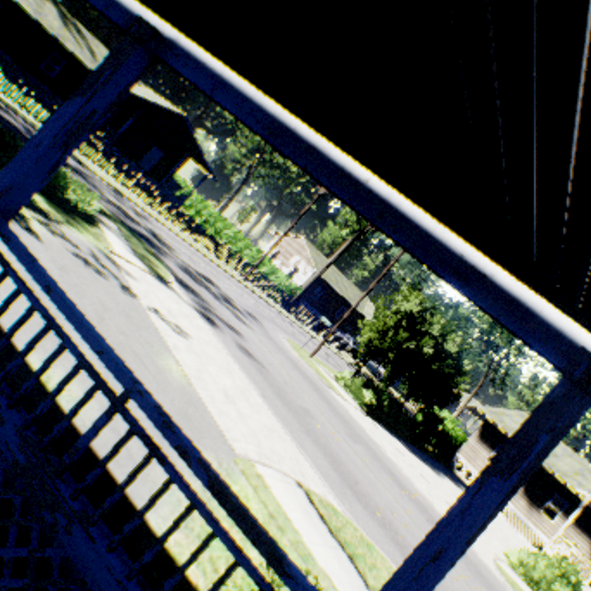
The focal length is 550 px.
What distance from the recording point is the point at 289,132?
15.5 feet

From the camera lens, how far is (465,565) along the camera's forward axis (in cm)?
1608

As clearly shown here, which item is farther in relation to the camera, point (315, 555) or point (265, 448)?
point (265, 448)

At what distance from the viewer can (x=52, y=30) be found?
148ft

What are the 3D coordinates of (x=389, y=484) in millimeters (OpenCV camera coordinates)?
(3258, 6454, 18307)

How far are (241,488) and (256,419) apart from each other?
4.00m

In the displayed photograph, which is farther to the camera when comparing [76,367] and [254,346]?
[254,346]

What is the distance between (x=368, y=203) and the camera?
4.23 m

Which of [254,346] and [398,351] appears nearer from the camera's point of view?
[254,346]

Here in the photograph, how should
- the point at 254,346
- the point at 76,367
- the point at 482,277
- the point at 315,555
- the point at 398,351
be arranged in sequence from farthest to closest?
the point at 398,351 > the point at 254,346 > the point at 315,555 > the point at 76,367 > the point at 482,277

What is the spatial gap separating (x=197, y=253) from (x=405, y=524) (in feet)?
82.1

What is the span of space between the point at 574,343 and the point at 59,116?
16.4 ft

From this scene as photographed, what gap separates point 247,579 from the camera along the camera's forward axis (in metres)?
7.32

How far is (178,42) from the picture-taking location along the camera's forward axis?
556cm

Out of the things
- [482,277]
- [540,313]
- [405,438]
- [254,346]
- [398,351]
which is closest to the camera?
[540,313]

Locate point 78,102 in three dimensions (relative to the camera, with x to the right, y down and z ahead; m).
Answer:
(-1.96, -1.78, 5.64)

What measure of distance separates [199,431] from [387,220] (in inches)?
301

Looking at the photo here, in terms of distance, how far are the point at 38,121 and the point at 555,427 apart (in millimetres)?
35641

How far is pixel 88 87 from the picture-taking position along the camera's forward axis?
5.65 metres

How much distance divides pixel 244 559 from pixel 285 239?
6695 cm

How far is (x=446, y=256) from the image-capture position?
3846 millimetres

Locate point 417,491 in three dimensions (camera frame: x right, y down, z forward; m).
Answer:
(4.78, 7.63, 20.71)

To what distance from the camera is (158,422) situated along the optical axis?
4.33 m
